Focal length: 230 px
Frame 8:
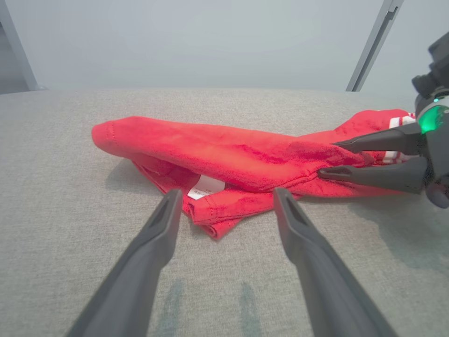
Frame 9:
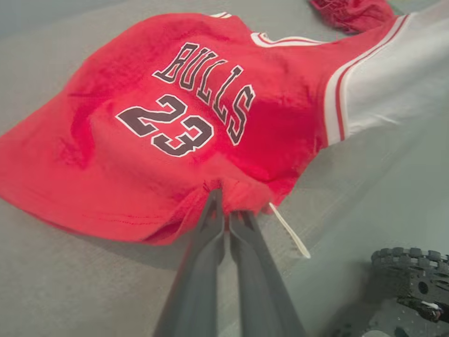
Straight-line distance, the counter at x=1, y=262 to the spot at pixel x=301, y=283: 285 millimeters.
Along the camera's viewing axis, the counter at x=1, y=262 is 200 millimeters out.
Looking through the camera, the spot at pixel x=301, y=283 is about 248 millimeters away.
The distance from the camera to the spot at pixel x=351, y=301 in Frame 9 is 246 millimeters.
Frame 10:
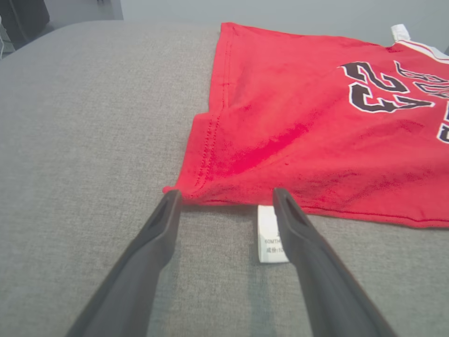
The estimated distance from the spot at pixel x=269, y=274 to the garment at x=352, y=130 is 122 millimeters.
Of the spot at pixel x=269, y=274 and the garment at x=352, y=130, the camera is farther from the garment at x=352, y=130.
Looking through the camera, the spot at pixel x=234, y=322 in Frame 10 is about 116 millimeters away.
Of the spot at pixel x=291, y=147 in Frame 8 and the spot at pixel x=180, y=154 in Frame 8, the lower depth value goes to the spot at pixel x=180, y=154 in Frame 8.
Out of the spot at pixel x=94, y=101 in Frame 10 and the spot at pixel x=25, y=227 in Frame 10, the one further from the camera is the spot at pixel x=94, y=101 in Frame 10.
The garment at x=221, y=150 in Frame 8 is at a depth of 189 millimeters.
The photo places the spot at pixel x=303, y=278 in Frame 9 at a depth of 251 millimeters.
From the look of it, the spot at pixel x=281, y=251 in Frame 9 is 257 millimeters from the camera.
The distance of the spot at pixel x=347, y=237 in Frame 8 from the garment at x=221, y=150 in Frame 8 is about 127 millimeters.
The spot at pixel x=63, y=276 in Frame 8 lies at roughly 155 millimeters from the camera.
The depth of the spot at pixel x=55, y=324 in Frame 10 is 111 millimeters.
